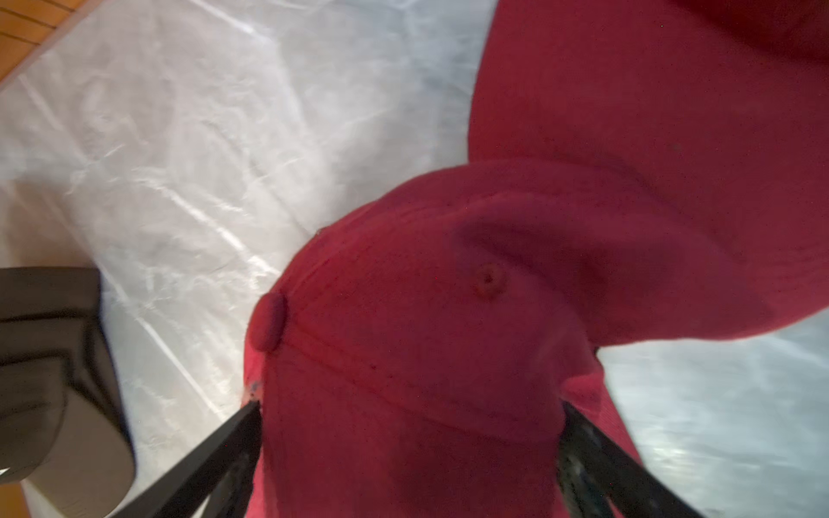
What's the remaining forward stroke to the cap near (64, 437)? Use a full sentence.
The approach-axis offset between the TCP and the cap near (64, 437) is 101 millimeters.
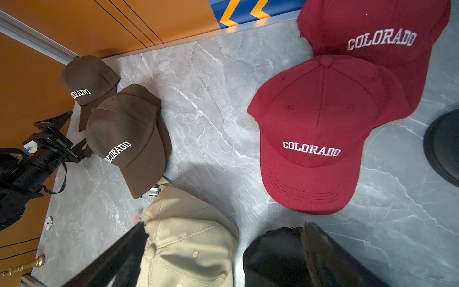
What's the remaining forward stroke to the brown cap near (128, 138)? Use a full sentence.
The approach-axis offset between the TCP and the brown cap near (128, 138) is 266 millimeters.
